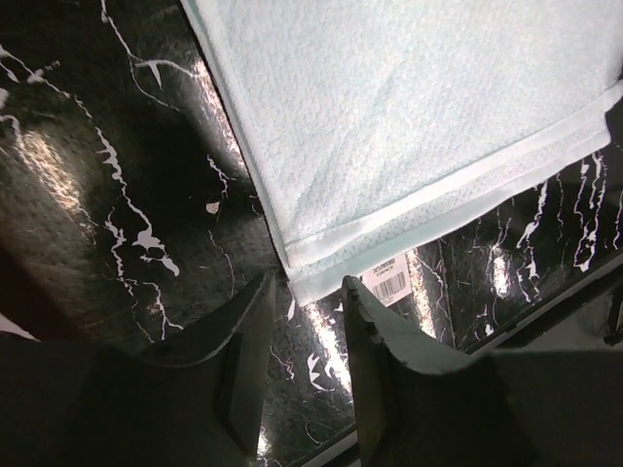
- Please give distance of the surface at 551,430 from the surface at 580,240.
A) 7 in
B) 13 in
- B
- Does the surface at 477,388 lie farther from the camera than the surface at 590,323?
A) Yes
B) No
- B
- Tell me the distance from the viewpoint to the surface at 551,430. Roughly is fine.
- 1 in.
- Work out how far the surface at 71,132 is from the camera's viewpoint.
A) 5 in
B) 19 in
C) 13 in
D) 8 in
- A
- Let me know the depth of the surface at 580,240.
A) 12 in
B) 6 in
- A
